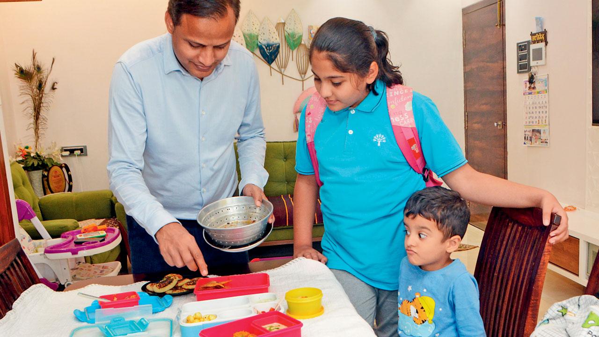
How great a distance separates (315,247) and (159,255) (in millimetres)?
2936

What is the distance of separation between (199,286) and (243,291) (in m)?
0.13

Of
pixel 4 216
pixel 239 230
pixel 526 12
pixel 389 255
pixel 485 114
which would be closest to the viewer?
pixel 239 230

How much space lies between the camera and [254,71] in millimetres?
1834

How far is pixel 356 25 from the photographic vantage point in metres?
1.42

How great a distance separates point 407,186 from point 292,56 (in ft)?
12.8

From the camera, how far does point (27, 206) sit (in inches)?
133

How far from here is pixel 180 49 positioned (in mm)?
1447

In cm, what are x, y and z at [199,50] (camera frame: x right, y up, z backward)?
(-28, 33, -143)

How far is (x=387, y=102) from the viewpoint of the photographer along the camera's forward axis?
147 cm

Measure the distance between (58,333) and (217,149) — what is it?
0.76 metres

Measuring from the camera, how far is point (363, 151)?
147 cm

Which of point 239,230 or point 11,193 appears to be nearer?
point 239,230

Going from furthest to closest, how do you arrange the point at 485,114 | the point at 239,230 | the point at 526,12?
the point at 485,114, the point at 526,12, the point at 239,230

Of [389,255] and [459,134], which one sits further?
[459,134]

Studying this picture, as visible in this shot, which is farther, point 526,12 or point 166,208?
point 526,12

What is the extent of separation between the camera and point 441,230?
4.87ft

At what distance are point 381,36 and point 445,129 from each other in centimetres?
32

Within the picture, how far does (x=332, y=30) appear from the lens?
4.56 feet

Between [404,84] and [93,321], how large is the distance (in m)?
1.09

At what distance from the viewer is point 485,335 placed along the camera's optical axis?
4.49 ft

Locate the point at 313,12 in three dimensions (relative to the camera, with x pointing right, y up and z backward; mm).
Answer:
(145, 1582, -5211)

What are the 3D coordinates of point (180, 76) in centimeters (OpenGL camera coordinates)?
(-38, 29, -163)
